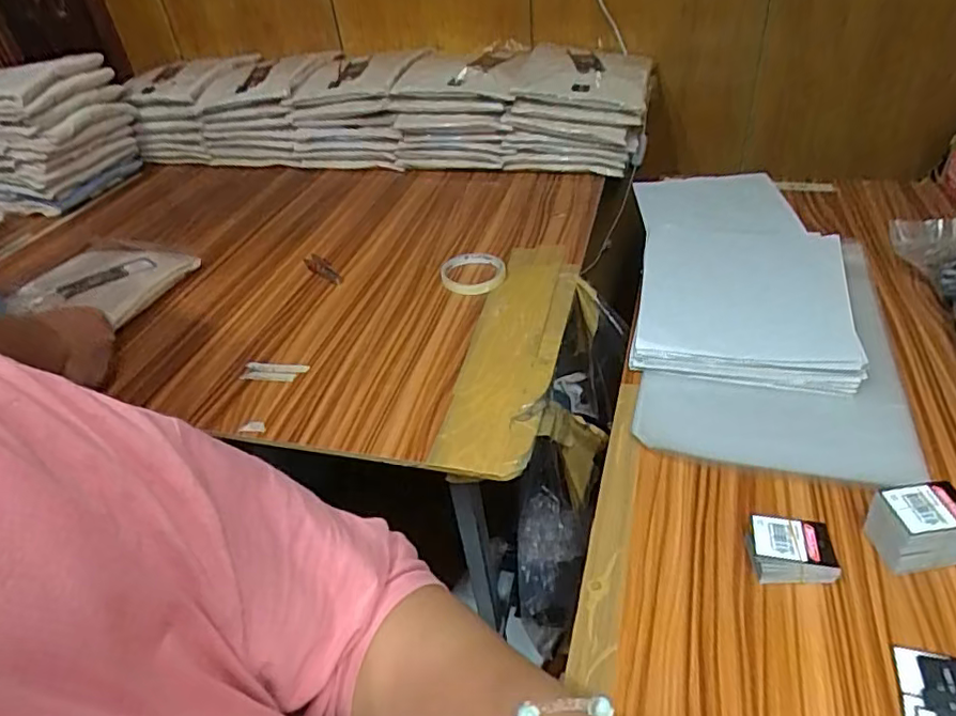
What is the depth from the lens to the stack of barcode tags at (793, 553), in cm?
44.0
